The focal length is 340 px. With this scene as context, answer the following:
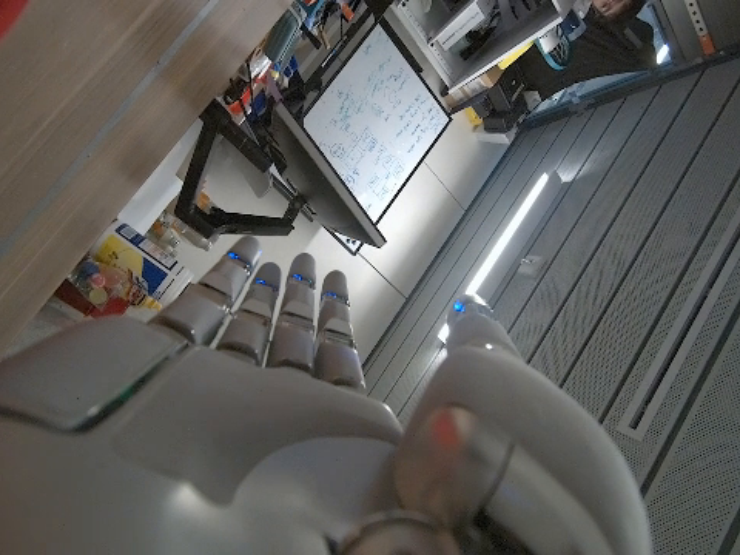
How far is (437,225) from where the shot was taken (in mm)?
2821

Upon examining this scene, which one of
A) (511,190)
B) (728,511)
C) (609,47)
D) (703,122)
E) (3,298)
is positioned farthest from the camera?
(511,190)

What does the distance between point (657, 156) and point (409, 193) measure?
1.462m

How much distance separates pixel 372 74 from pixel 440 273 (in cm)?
136.1

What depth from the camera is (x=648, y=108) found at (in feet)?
6.991

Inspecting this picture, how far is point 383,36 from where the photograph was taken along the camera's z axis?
2.155 metres

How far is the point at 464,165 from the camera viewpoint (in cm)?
285.3

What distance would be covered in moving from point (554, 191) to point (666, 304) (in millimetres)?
1076

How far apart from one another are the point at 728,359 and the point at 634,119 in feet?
5.200

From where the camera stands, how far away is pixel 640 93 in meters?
2.267

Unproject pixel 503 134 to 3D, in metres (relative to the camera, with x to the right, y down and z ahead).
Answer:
(1.008, -0.998, 2.651)

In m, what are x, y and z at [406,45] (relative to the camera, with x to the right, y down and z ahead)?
(0.228, -1.373, 2.232)

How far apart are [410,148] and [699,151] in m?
1.481

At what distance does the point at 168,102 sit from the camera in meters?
0.447

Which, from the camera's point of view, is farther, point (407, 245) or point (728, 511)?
point (407, 245)

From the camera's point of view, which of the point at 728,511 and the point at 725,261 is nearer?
the point at 728,511

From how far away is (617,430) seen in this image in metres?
1.262

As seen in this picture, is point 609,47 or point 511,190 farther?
point 511,190

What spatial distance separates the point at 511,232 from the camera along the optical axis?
7.123 ft

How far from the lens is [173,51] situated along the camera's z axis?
0.369 metres

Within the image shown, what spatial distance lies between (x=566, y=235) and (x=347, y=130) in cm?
142.8

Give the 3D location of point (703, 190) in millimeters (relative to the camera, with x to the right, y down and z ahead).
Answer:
(1482, -356, 1575)

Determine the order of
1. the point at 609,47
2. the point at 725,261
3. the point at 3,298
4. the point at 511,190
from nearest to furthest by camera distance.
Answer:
the point at 3,298 → the point at 725,261 → the point at 609,47 → the point at 511,190
